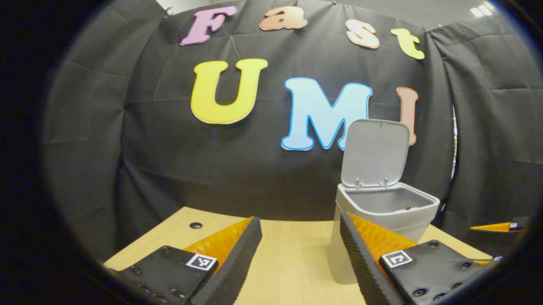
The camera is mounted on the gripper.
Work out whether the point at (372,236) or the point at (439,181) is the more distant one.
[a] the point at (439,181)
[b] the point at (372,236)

a

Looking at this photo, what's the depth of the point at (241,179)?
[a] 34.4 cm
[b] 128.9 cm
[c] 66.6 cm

c

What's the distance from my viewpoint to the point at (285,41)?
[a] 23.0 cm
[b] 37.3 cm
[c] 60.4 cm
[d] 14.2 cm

c

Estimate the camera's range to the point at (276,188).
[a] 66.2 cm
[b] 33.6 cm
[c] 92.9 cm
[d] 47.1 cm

a

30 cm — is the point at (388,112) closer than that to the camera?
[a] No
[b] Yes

a

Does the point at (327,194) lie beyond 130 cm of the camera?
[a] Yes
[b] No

b

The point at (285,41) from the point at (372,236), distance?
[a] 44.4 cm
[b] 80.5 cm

b

